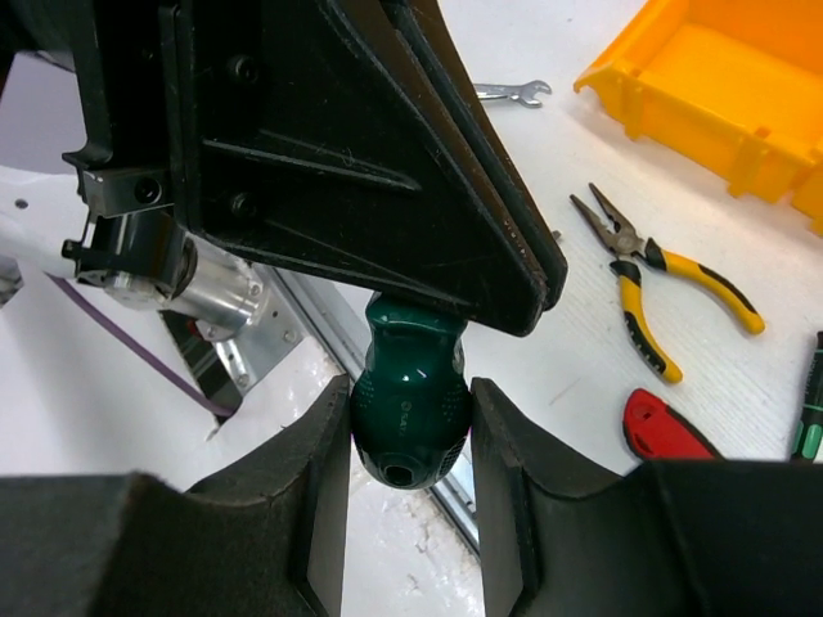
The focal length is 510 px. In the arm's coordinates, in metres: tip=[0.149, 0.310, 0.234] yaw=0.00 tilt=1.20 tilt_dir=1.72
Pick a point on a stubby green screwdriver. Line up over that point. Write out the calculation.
Stubby green screwdriver: pixel (409, 411)
Going straight down, the gripper lands at: (411, 391)
Error right in the image ≈ 0.009 m
Error up in the image ≈ -0.009 m
Image right, in the arm's axes = (cos(yaw), sin(yaw)) = (cos(0.00), sin(0.00)) = (1.000, 0.000)
Image up, in the arm's axes = (-sin(yaw), cos(yaw)) = (0.000, 1.000)
Move = error right · image right + error up · image up = 0.009 · (1.000, 0.000) + (-0.009) · (0.000, 1.000) = (0.009, -0.009) m
Goal = tip + move = (0.149, 0.310) + (0.009, -0.009) = (0.158, 0.301) m
Length of the move = √(0.009² + (-0.009)²) = 0.013 m
Lined up before the move (within 0.02 m)? 0.013 < 0.02, so yes
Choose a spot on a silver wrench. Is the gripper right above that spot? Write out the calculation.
Silver wrench: pixel (512, 91)
Going straight down, the gripper lands at: (411, 391)
Error right in the image ≈ 0.008 m
Error up in the image ≈ 0.305 m
Image right, in the arm's axes = (cos(yaw), sin(yaw)) = (cos(0.00), sin(0.00)) = (1.000, 0.000)
Image up, in the arm's axes = (-sin(yaw), cos(yaw)) = (0.000, 1.000)
Move = error right · image right + error up · image up = 0.008 · (1.000, 0.000) + 0.305 · (0.000, 1.000) = (0.008, 0.305) m
Goal = tip + move = (0.149, 0.310) + (0.008, 0.305) = (0.157, 0.615) m
Length of the move = √(0.008² + 0.305²) = 0.305 m
Lined up (within 0.02 m)? 0.305 ≥ 0.02, so no
